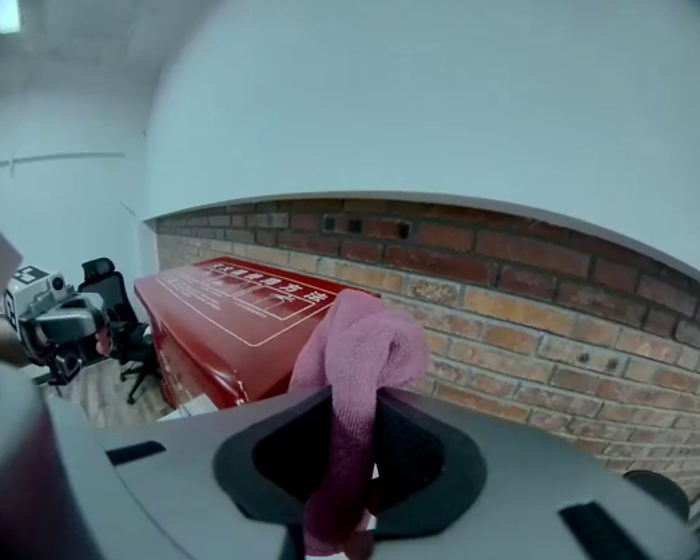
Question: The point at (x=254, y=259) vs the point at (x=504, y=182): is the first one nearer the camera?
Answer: No

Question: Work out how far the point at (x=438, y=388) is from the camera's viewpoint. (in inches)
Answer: 16.9

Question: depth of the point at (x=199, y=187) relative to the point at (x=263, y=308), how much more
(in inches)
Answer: 16.5

